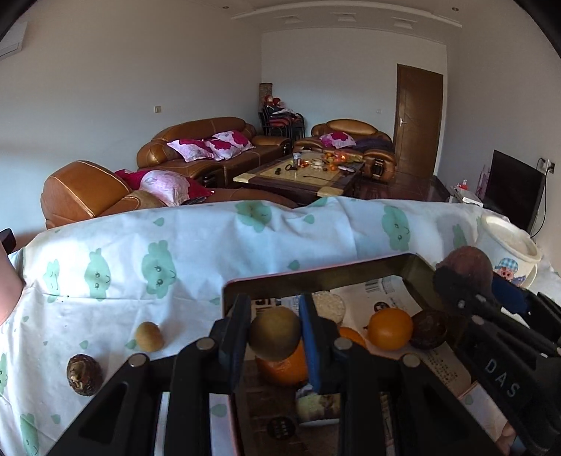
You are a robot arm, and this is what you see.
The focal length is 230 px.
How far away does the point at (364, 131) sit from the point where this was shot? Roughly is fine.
3.4 m
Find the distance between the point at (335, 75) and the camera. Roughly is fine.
3.4 m
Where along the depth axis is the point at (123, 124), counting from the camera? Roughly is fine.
1.8 m
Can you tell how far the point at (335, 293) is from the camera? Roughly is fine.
0.2 m
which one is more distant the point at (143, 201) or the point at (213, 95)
The point at (213, 95)
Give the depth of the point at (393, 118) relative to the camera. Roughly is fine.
3.4 m
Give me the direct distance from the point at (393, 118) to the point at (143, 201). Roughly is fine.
4.1 m
